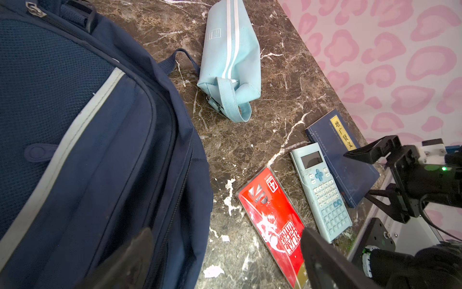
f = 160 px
Gust hitting the navy book on its outward-facing side: would it move left or right in the photo? left
To slide the navy book to the horizontal centre of the photo, which way should it move, left or right? left
